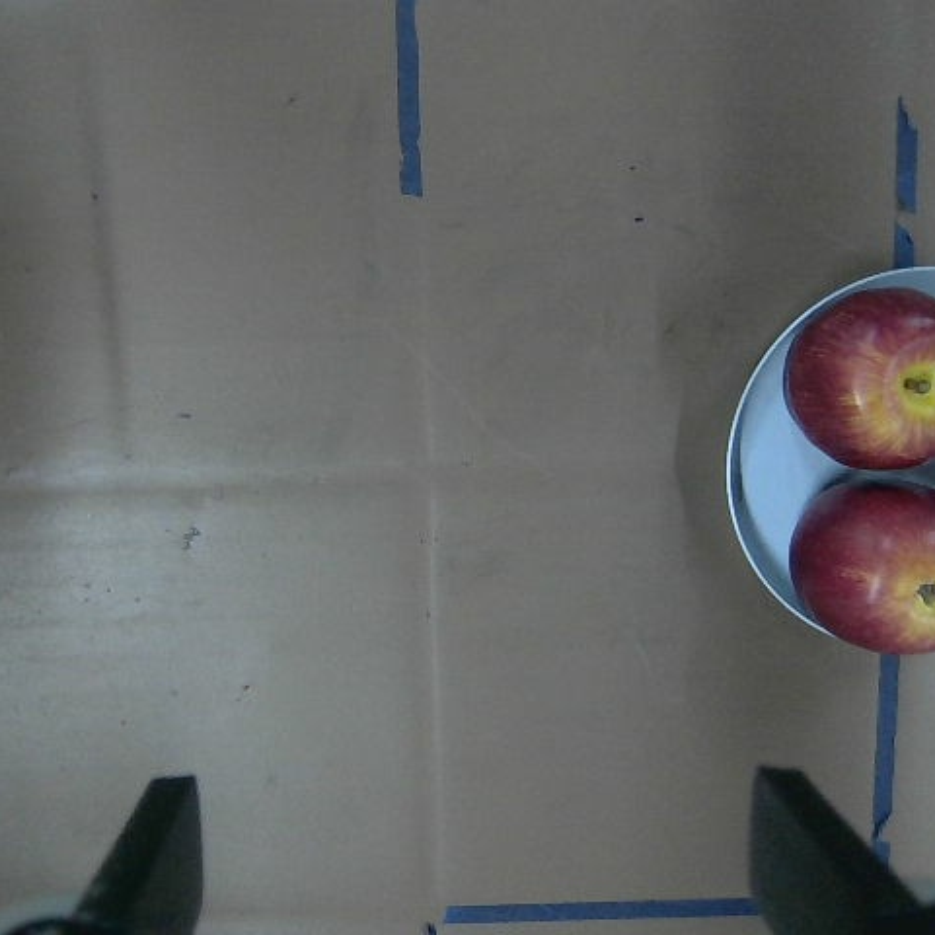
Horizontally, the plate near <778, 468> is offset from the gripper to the right.
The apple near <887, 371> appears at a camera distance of 37.1 cm.
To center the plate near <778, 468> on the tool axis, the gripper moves 16.7 cm right and 3.0 cm up.
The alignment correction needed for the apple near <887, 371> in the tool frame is 18.5 cm right and 7.6 cm up.
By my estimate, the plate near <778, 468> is 43.8 cm from the camera.
